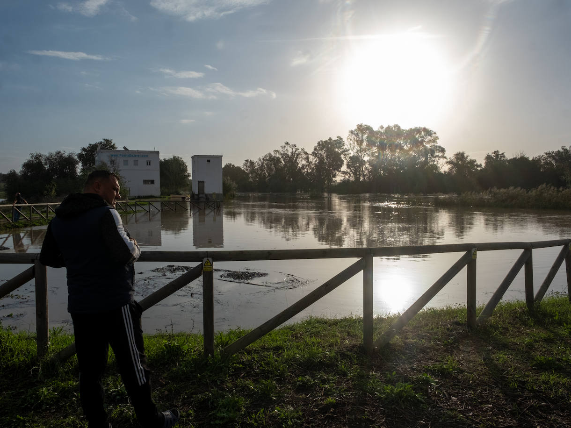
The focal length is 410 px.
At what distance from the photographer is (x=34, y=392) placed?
3212 millimetres

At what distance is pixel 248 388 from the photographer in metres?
3.40

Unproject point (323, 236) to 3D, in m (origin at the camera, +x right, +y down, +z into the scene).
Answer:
(1.66, 0.97, 17.73)

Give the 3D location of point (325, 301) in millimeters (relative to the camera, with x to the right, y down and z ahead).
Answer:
(755, 1657, 7706)

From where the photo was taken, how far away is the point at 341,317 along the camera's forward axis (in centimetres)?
658

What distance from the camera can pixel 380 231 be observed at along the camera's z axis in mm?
19838

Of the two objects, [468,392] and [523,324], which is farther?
[523,324]

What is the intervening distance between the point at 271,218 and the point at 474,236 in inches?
512

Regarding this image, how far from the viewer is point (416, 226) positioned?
2248cm

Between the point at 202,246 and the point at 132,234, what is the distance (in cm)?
495

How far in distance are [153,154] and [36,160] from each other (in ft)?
67.0

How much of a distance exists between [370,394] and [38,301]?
311 cm

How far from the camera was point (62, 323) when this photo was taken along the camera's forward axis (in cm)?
603

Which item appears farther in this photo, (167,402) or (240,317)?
(240,317)

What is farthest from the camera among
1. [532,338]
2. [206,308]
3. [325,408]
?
[532,338]

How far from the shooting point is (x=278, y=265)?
35.9 ft

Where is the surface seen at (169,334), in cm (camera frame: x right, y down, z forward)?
(-148, 155, 516)

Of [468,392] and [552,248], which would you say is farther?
[552,248]

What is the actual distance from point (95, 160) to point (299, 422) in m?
55.5

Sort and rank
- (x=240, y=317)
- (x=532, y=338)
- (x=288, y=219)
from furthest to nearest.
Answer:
(x=288, y=219)
(x=240, y=317)
(x=532, y=338)

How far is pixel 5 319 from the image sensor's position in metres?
6.07

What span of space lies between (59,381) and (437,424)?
3.06 meters

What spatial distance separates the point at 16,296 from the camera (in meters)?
7.24
